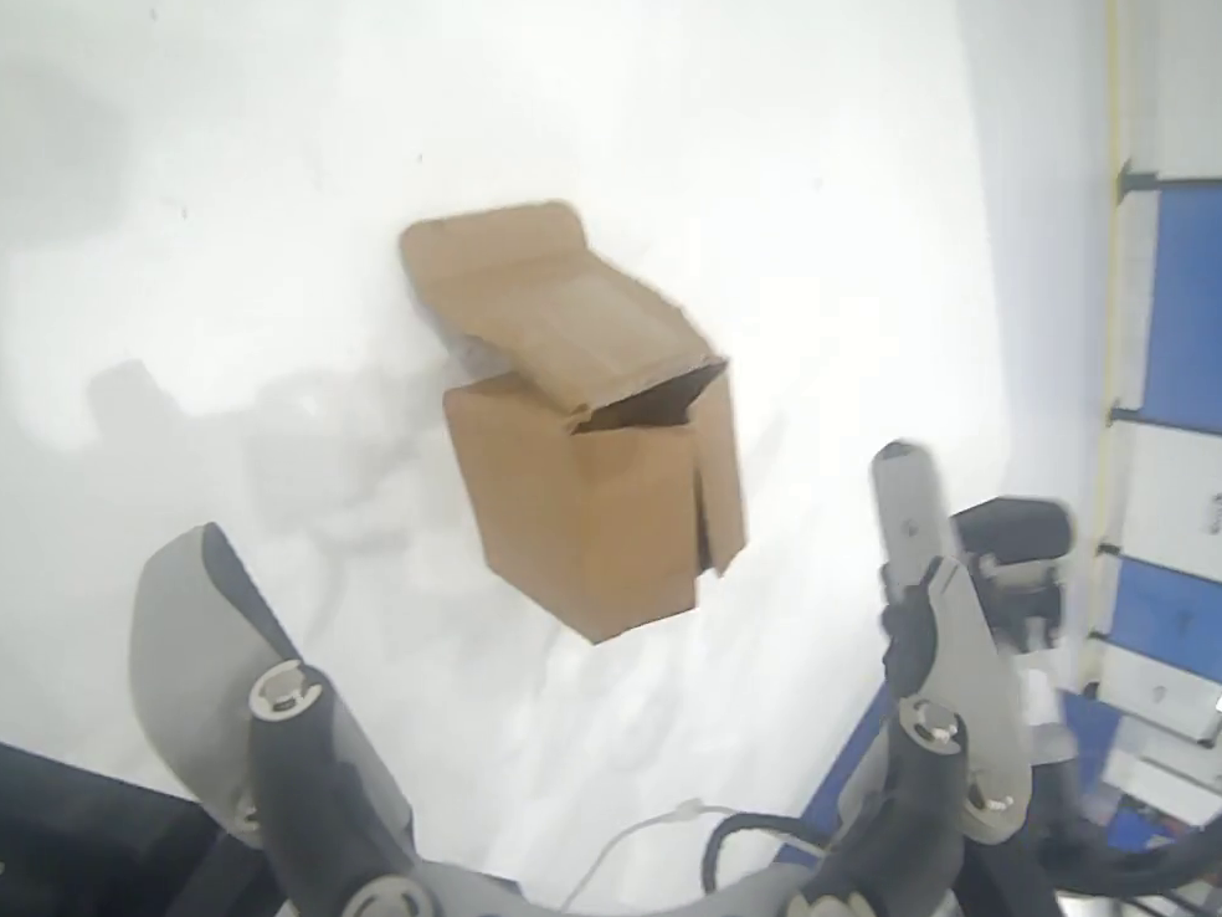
Question: What distance separates the cardboard @ x=599, y=465 from the camera? Answer in a sentence.
Answer: By my estimate, the cardboard @ x=599, y=465 is 177 millimeters from the camera.

Question: What's the physical length of the cardboard @ x=599, y=465? Answer in a sentence.
Answer: Measured along its longest side, the cardboard @ x=599, y=465 is about 163 millimeters.

Question: Any idea how wide the cardboard @ x=599, y=465 is? Answer in a sentence.
Answer: The cardboard @ x=599, y=465 measures 104 millimeters across.

